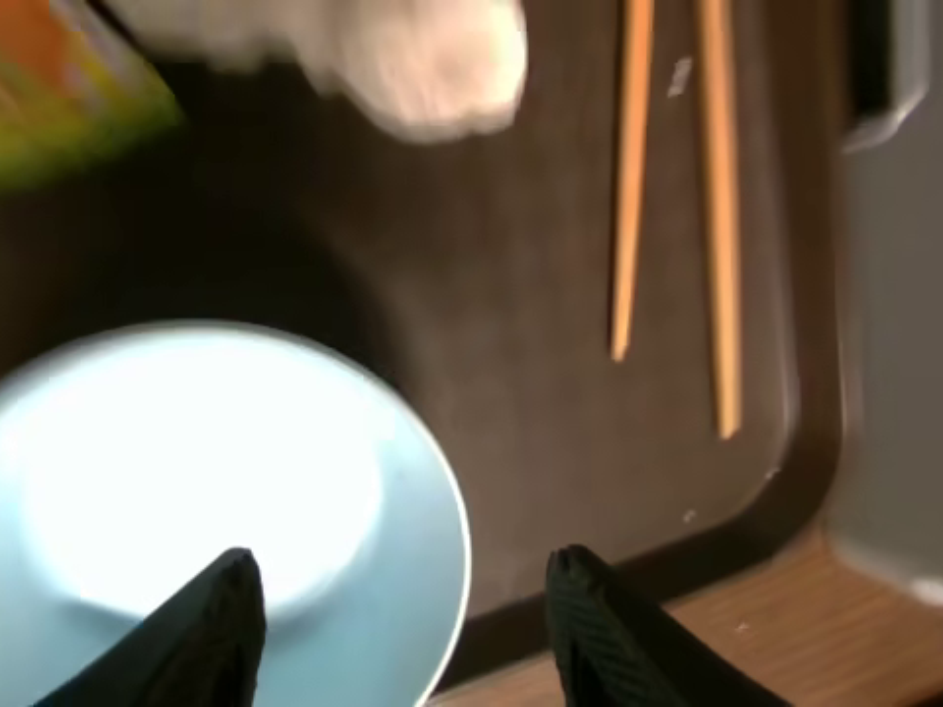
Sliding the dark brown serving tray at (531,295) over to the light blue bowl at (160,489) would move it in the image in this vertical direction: down.
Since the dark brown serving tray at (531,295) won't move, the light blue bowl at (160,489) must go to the right in the image to meet it.
